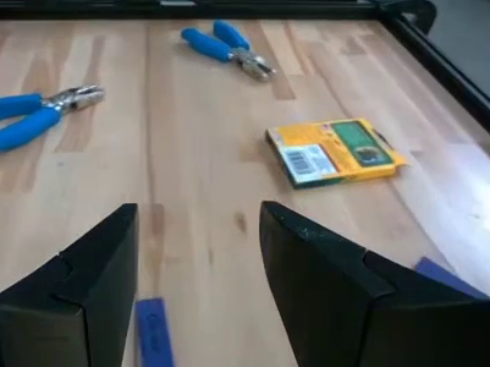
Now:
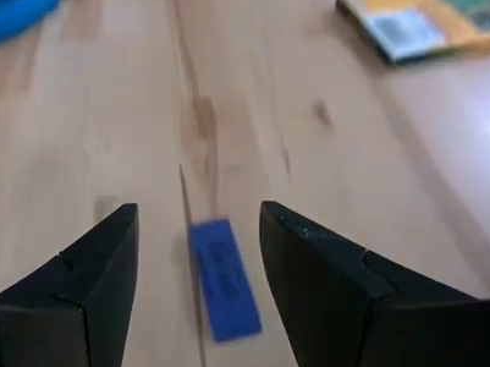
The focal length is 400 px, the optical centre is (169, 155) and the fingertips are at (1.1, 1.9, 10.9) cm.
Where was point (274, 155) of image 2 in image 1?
[202, 253]
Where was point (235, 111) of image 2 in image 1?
[179, 217]
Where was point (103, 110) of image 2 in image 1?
[84, 209]
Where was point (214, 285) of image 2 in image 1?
[147, 345]
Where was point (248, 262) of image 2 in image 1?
[173, 332]
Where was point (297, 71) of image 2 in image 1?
[229, 188]
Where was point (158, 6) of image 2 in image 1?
[134, 126]
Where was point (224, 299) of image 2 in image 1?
[153, 356]
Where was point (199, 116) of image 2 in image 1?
[153, 219]
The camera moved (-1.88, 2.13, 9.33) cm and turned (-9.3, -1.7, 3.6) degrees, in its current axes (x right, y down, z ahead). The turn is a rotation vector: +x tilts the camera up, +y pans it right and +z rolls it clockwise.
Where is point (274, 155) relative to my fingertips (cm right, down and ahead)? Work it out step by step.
Same point in image 1: (202, 253)
Lens distortion: small
Corrected for the turn = (202, 253) rotated by (9.3, 1.7, -3.6) degrees = (217, 184)
Parallax in x = 217 - 274 = -57 px
Pixels from centre = 217 - 169 = 48 px
Depth = (focal length * move right - pixels from centre * move ahead) / parallax = (400 * (-1.88) - 48 * 9.33) / (-57) = (-752 - 447.84) / (-57) = -1199.84 / (-57) = 21.0 cm
Right of the camera = (x - centre x) * depth / focal length = (274 - 169) * 21.0 / 400 = 5.5 cm
Down from the camera = (y - centre y) * depth / focal length = (155 - 155) * 21.0 / 400 = 0.0 cm
From the fingertips = (right, down, depth) - fingertips = (5.5, 0.0, 21.0) - (1.1, 1.9, 10.9) = (4.4, -1.9, 10.1) cm
Would closing now pinch that exact spot? no
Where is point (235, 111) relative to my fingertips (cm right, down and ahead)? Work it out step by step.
Same point in image 1: (179, 217)
Lens distortion: small
Corrected for the turn = (179, 217) rotated by (9.3, 1.7, -3.6) degrees = (193, 151)
Parallax in x = 193 - 235 = -42 px
Pixels from centre = 193 - 169 = 24 px
Depth = (focal length * move right - pixels from centre * move ahead) / parallax = (400 * (-1.88) - 24 * 9.33) / (-42) = (-752 - 223.92) / (-42) = -975.92 / (-42) = 23.2 cm
Right of the camera = (x - centre x) * depth / focal length = (235 - 169) * 23.2 / 400 = 3.8 cm
Down from the camera = (y - centre y) * depth / focal length = (111 - 155) * 23.2 / 400 = -2.6 cm
From the fingertips = (right, down, depth) - fingertips = (3.8, -2.6, 23.2) - (1.1, 1.9, 10.9) = (2.7, -4.5, 12.3) cm
Would closing now pinch that exact spot? no
